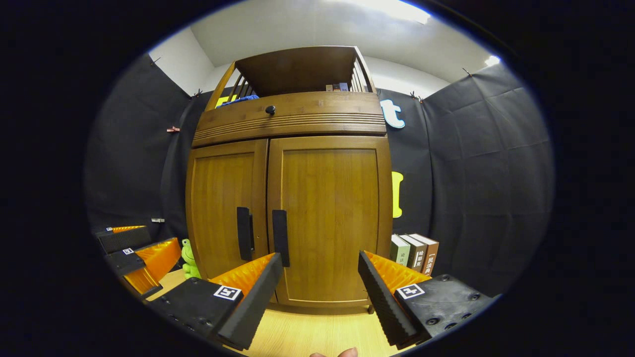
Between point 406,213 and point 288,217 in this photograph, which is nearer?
point 288,217

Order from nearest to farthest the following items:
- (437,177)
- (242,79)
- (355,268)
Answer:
(355,268) < (242,79) < (437,177)

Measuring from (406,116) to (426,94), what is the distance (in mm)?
597

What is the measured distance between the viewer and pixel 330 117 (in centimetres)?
36.7

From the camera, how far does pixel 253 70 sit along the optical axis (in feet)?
1.921

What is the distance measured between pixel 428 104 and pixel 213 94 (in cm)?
147.7

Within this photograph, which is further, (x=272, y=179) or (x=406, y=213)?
(x=406, y=213)

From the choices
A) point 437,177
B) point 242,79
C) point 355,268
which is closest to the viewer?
point 355,268

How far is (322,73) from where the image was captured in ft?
2.166

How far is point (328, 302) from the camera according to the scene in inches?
12.21

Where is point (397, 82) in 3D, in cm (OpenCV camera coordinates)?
(82.4, -118.7, 119.0)

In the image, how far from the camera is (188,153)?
31.52 inches

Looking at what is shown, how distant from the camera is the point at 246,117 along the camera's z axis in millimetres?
383

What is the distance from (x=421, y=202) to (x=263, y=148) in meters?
1.028

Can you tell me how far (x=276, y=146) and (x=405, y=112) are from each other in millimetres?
1134

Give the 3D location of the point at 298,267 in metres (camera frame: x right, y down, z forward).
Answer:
(-0.047, 0.232, 0.327)

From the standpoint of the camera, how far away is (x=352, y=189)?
339 mm

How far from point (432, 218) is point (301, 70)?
1.323 metres

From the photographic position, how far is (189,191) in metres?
0.361

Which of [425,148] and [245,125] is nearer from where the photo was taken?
[245,125]

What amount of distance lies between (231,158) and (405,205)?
3.227 ft

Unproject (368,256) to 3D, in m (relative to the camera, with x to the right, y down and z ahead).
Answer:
(0.046, 0.078, 0.127)

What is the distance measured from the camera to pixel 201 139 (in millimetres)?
381
